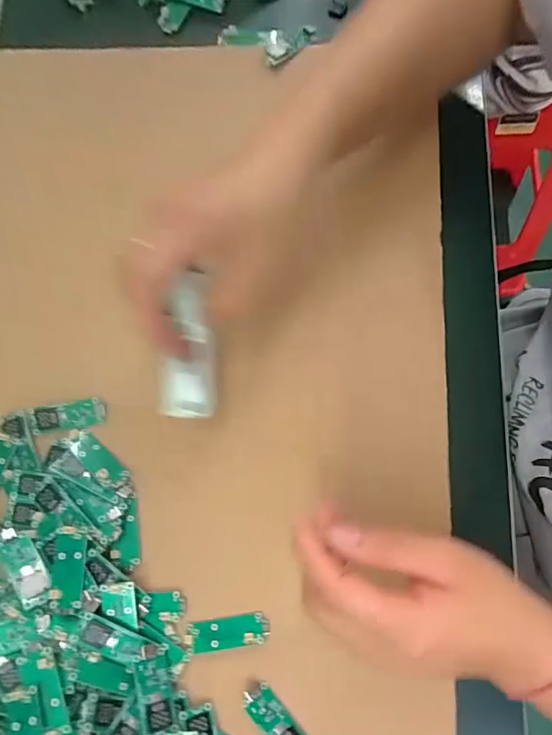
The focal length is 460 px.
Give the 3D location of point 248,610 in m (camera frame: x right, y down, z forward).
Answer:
(-0.018, 0.159, 0.263)

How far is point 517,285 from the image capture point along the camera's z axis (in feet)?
3.692

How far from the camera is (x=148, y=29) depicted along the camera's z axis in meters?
0.464

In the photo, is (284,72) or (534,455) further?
(284,72)

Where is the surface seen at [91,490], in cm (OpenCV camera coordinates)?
(-11.9, 8.7, 29.4)

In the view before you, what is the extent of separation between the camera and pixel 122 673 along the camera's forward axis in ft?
0.802

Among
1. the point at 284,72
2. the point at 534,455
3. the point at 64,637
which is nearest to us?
the point at 64,637

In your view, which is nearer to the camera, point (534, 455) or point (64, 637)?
point (64, 637)

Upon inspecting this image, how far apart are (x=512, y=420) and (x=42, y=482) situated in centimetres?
32.7

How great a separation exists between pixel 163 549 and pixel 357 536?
15.4 centimetres

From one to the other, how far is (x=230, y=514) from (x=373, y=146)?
10.32 inches

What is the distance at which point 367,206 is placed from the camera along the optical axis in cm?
33.3

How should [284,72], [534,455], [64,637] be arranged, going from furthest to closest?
[284,72]
[534,455]
[64,637]

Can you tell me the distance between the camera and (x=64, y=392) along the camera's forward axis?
348 mm

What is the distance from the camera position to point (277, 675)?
0.809ft

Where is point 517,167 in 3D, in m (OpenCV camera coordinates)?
(0.599, -0.449, 1.207)

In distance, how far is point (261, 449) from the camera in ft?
1.018

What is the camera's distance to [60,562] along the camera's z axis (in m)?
0.266

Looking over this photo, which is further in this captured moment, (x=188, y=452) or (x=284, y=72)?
(x=284, y=72)

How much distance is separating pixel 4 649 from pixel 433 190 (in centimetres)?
40.8

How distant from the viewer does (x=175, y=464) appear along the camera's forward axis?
1.012ft

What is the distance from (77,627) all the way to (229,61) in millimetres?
438

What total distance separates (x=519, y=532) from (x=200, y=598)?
0.250m
